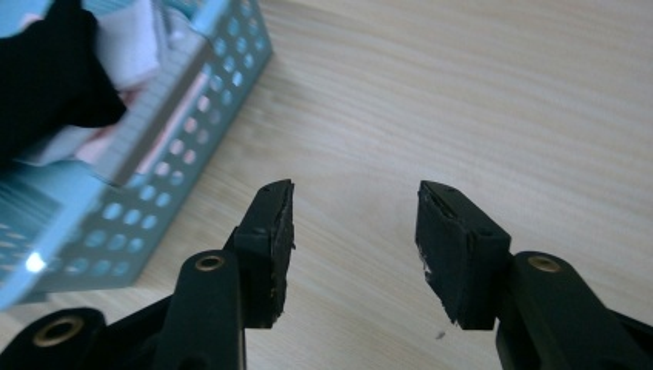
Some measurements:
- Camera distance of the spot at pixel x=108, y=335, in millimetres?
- About 57 mm.
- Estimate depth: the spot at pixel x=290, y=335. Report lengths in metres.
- About 0.190 m.
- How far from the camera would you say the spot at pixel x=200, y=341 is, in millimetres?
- About 49 mm.
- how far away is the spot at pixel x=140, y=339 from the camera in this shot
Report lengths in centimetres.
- About 6.2 cm.
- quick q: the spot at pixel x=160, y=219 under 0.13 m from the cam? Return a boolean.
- False
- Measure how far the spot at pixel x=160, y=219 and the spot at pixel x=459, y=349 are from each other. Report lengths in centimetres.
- About 18.7 cm.
